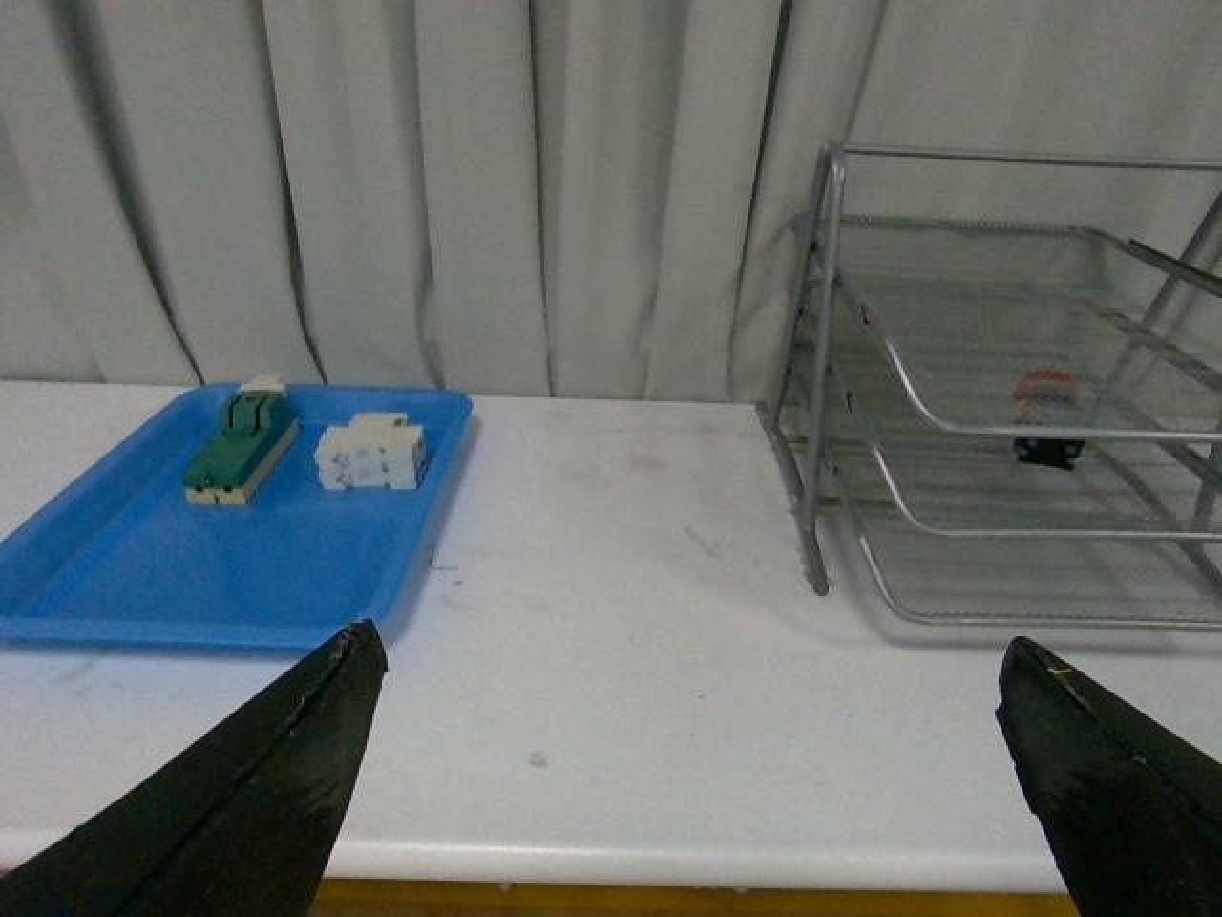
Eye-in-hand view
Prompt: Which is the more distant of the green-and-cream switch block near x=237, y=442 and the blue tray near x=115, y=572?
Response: green-and-cream switch block

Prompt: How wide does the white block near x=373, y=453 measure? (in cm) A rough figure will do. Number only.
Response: 8

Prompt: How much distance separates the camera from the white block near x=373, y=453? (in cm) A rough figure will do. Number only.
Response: 59

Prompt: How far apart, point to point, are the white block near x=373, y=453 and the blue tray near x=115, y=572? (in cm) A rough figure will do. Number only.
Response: 19

